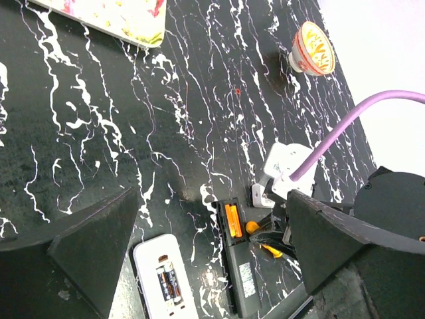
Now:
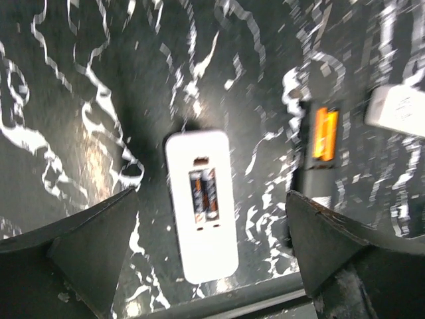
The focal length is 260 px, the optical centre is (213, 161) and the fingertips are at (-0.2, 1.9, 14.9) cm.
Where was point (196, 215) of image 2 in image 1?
[167, 303]
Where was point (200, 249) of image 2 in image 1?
out of view
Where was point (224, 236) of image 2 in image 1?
[190, 315]
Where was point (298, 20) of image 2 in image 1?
[201, 154]
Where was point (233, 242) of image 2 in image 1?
[196, 317]
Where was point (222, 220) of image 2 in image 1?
[186, 301]
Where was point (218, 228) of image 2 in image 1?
[184, 309]
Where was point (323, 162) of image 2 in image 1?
[238, 238]
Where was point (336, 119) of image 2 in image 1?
[236, 210]
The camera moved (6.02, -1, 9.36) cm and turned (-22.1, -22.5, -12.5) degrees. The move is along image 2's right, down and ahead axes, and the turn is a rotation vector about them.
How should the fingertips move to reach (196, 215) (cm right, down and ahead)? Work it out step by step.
In image 1: (167, 303)
Lens distortion: small
With the camera's turn undone = (167, 303) rotated by (22.1, 22.5, 12.5) degrees = (254, 189)
Shift in x = 254 - 196 = 58 px
Pixels from centre = 254 - 213 = 41 px
Depth = (focal length * move right - pixels from centre * move ahead) / shift = (260 * 6.02 - 41 * 9.36) / 58 = (1565.2 - 383.76) / 58 = 1181.44 / 58 = 20.4 cm
Right of the camera = (x - centre x) * depth / focal length = (196 - 213) * 20.4 / 260 = -1.3 cm
Down from the camera = (y - centre y) * depth / focal length = (215 - 161) * 20.4 / 260 = 4.2 cm
From the fingertips = (right, down, depth) - fingertips = (-1.3, 4.2, 20.4) - (-0.2, 1.9, 14.9) = (-1.1, 2.3, 5.5) cm
Between the fingers? no
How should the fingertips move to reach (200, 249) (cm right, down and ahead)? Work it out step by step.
In image 1: out of view, so can't triangulate
Depth by eye: about 21.9 cm
Right of the camera = (x - centre x) * depth / focal length = (200 - 213) * 21.9 / 260 = -1.1 cm
Down from the camera = (y - centre y) * depth / focal length = (249 - 161) * 21.9 / 260 = 7.4 cm
From the fingertips = (right, down, depth) - fingertips = (-1.1, 7.4, 21.9) - (-0.2, 1.9, 14.9) = (-0.9, 5.5, 7.0) cm
Between the fingers? no
